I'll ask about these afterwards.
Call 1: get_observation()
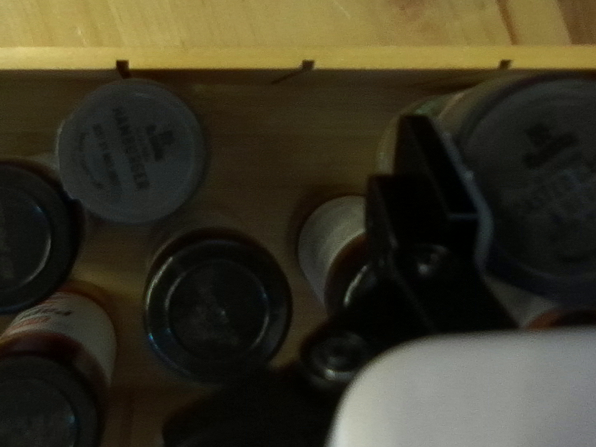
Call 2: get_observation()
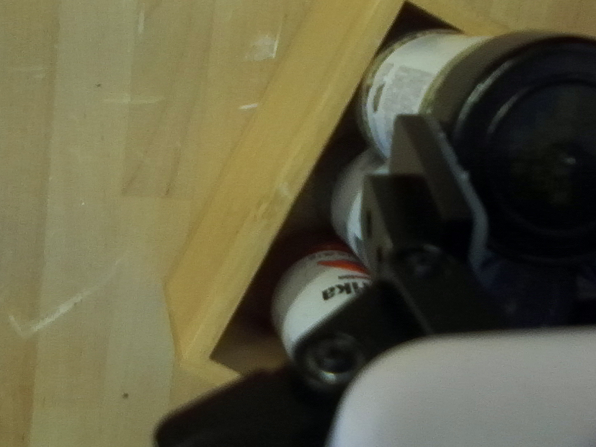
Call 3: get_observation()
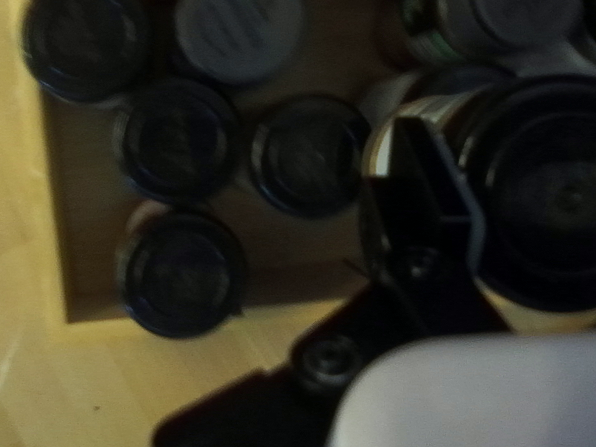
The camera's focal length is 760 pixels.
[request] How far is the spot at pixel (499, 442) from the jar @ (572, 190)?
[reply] The distance is about 0.073m.
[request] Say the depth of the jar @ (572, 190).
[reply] It's 0.142m away.
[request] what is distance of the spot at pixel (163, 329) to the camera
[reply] It's roughly 0.252m from the lens.
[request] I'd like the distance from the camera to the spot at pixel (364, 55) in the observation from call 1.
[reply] The depth is 0.239m.
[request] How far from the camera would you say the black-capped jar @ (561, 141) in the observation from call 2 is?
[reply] Maybe 0.146m.
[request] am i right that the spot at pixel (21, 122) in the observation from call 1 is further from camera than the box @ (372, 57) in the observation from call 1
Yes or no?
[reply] Yes.
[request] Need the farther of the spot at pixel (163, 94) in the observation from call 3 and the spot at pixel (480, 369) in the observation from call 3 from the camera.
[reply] The spot at pixel (163, 94) in the observation from call 3.
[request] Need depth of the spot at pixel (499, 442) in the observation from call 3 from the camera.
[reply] Close to 0.082m.
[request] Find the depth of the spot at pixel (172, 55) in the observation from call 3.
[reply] Estimated at 0.249m.
